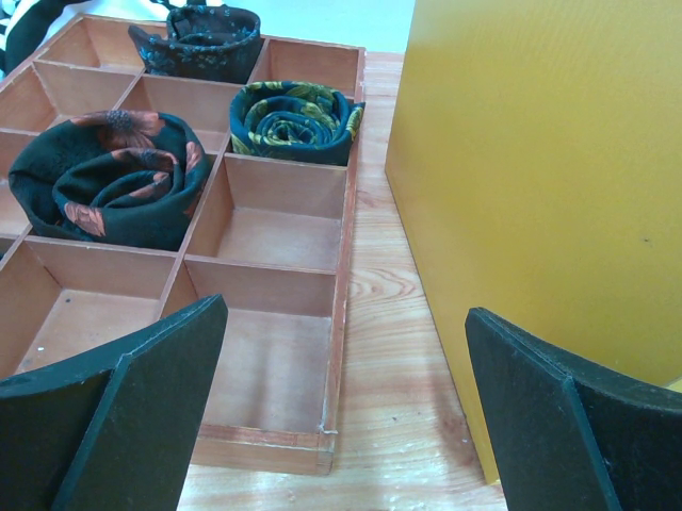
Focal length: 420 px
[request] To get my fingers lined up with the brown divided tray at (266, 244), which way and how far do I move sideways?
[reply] Left: 0.057 meters.
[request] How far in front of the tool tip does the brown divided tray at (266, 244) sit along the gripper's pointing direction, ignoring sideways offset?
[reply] 0.108 meters.
